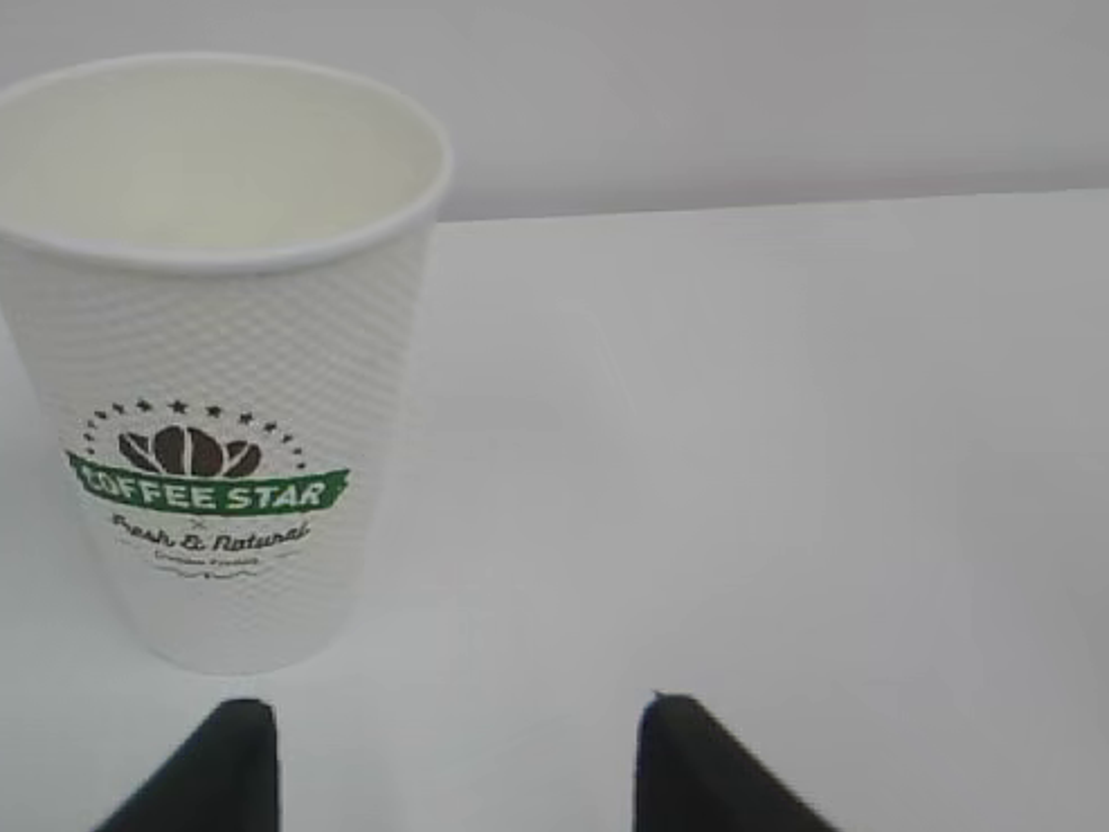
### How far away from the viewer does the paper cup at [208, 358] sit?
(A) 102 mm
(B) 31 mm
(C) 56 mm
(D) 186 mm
D

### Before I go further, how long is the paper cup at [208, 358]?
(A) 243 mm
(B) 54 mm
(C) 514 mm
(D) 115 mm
D

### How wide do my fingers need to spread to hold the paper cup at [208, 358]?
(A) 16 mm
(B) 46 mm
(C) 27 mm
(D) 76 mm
D

